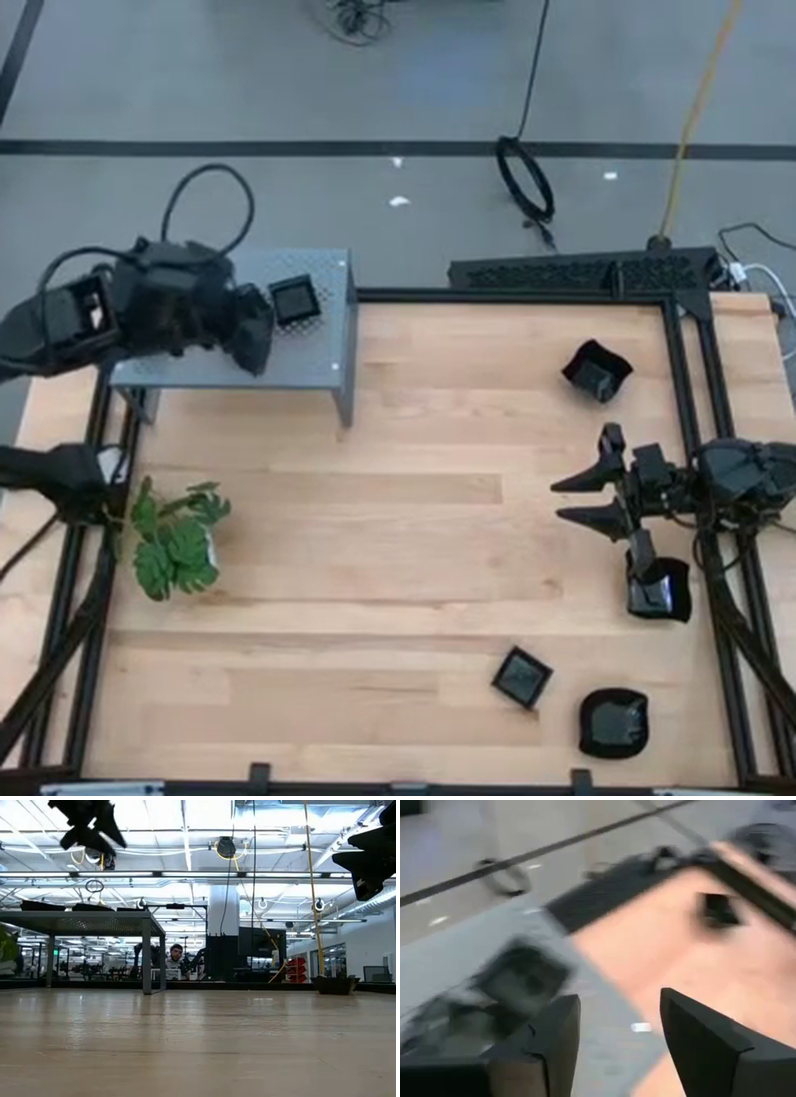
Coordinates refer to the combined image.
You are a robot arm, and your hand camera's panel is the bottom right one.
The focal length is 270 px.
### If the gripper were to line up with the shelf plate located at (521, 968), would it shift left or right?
Left.

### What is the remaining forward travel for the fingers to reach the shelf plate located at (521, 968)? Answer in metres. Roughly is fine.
~0.13 metres.

